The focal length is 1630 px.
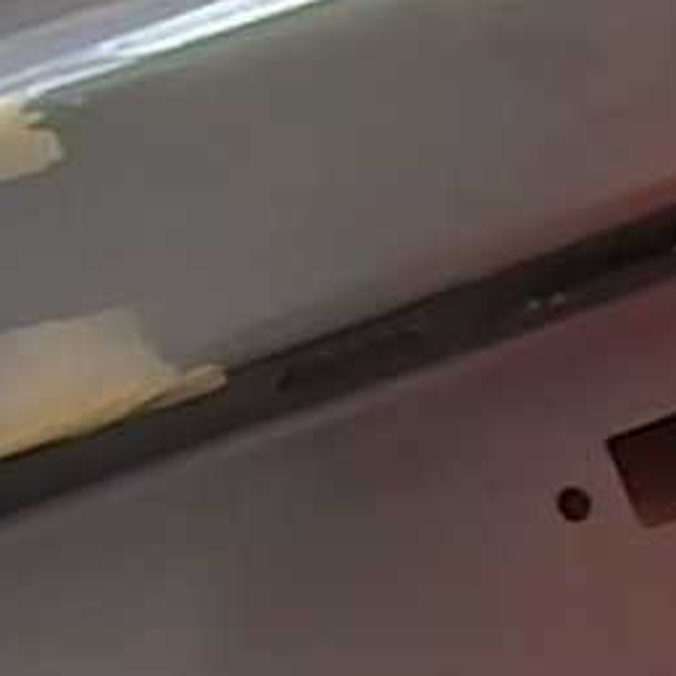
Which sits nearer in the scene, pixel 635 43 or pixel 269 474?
pixel 635 43

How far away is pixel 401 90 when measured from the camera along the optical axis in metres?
0.34

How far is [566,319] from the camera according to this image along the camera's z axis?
37.5 cm

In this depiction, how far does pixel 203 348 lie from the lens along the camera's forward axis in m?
0.33

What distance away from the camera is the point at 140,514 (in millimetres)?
370

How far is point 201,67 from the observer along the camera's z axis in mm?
335

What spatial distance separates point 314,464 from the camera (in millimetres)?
371

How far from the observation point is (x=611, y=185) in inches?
13.23

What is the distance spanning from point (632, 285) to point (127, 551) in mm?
129

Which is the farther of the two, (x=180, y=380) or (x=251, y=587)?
(x=251, y=587)

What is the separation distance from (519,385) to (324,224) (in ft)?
0.22

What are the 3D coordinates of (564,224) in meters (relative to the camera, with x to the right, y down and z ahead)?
(0.047, -0.023, 0.336)

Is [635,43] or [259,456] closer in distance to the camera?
[635,43]

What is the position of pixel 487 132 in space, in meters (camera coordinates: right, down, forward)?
(0.031, -0.042, 0.335)

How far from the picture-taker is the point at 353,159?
0.34 metres

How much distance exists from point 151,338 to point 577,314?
105mm

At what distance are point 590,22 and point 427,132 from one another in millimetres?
42

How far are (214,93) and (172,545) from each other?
104 mm

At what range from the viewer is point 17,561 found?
1.209ft

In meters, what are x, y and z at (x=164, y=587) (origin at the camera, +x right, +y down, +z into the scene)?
(-0.039, 0.055, 0.372)

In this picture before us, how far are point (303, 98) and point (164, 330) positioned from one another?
0.06 metres
